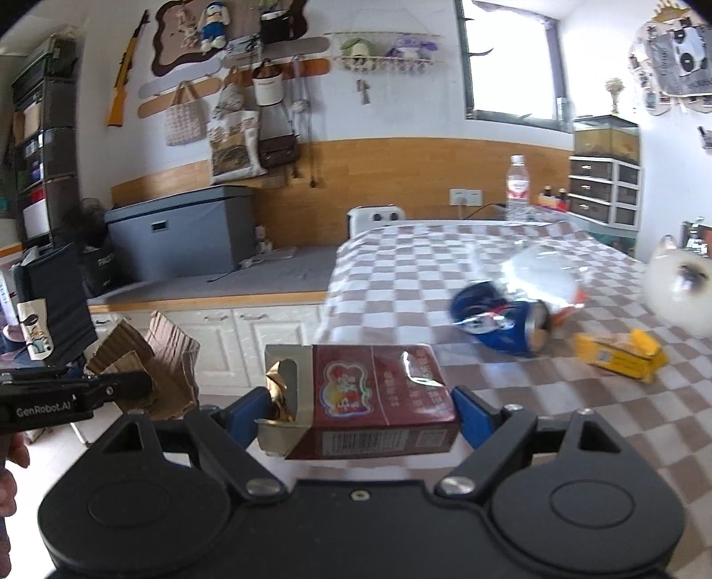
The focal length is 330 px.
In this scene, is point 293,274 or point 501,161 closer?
point 293,274

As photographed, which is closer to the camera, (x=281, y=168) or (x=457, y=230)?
(x=457, y=230)

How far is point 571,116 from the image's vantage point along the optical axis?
1368 millimetres

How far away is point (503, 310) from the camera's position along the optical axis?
28.5 centimetres

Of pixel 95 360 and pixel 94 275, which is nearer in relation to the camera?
pixel 95 360

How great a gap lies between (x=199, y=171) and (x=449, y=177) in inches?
51.84

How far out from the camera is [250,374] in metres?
1.340

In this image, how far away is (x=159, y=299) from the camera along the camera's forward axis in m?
1.179

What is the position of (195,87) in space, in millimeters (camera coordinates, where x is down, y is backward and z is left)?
(-1210, -1325, 918)

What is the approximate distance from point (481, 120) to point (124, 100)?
6.859 feet

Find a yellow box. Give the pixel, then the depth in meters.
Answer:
[621,354], 0.225 meters

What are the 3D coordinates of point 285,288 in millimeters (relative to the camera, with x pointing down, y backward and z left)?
(-78, -1165, 284)

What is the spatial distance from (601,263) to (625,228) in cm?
79.6

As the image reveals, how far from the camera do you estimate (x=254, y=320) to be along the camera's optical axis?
4.021ft

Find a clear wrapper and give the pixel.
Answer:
(539, 276)

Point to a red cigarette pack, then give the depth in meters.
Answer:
(370,397), 0.116 meters

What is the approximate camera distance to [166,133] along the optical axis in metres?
1.390

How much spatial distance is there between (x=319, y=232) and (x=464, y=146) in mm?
864

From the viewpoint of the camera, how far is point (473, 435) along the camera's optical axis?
10.8cm

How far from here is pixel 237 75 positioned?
128.5cm

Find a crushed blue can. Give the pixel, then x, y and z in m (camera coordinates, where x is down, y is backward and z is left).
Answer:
[503,325], at (0.014, -0.280, -0.125)

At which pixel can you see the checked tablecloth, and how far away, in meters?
(423, 267), 0.563 meters
